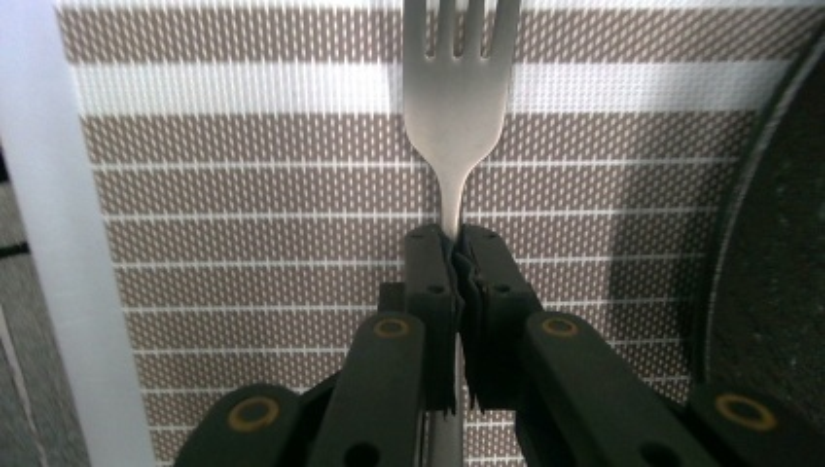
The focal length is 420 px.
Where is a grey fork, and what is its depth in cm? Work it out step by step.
Position in the image: (456, 86)
Edge pixels: (405, 119), (502, 119)
Size in pixels = 502 - 405 = 97 px
Actual size: about 2.2 cm
Distance = focal length * actual size / size in pixels = 420 * 2.2 / 97 = 9.5 cm
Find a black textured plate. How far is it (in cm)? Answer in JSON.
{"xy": [759, 349], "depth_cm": 10.4}
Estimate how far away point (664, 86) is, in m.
0.101
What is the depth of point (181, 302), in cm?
11.5
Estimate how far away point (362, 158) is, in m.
0.104
